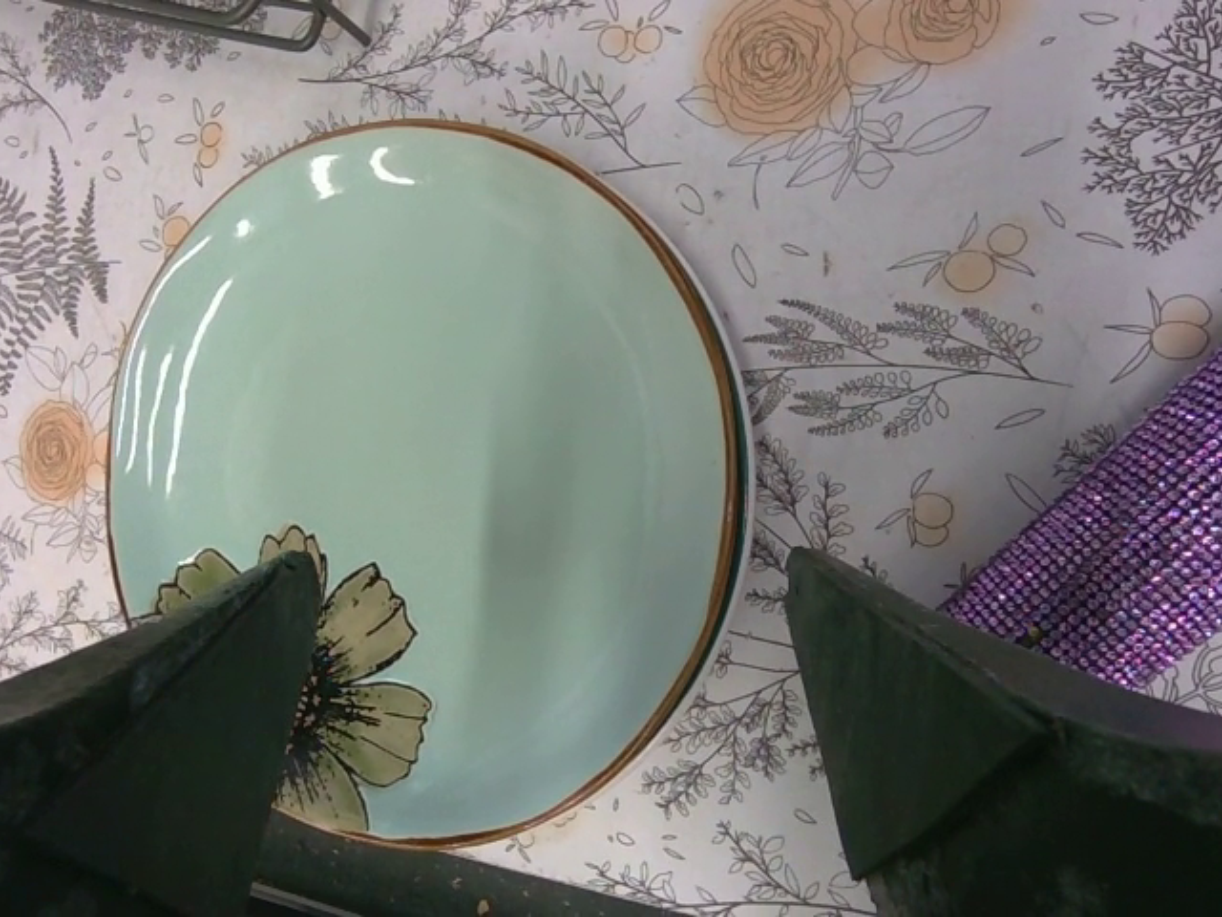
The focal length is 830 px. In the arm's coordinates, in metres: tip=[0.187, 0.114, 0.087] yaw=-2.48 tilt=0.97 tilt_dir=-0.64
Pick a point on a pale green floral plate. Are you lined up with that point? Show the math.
Pale green floral plate: at (430, 400)
Where the gripper would land, going straight down: (650, 548)
Gap right in the image ≈ -0.067 m
Gap up in the image ≈ 0.043 m
Image right, in the arm's axes = (cos(yaw), sin(yaw)) = (cos(-2.48), sin(-2.48)) = (-0.789, -0.614)
Image up, in the arm's axes = (-sin(yaw), cos(yaw)) = (0.614, -0.789)
Move = gap right · image right + gap up · image up = -0.067 · (-0.789, -0.614) + 0.043 · (0.614, -0.789) = (0.079, 0.007) m
New position = tip + move = (0.187, 0.114) + (0.079, 0.007) = (0.266, 0.121) m
Length of the move = √(0.079² + 0.007²) = 0.079 m
Lined up (within 0.02 m)? 0.079 ≥ 0.02, so no
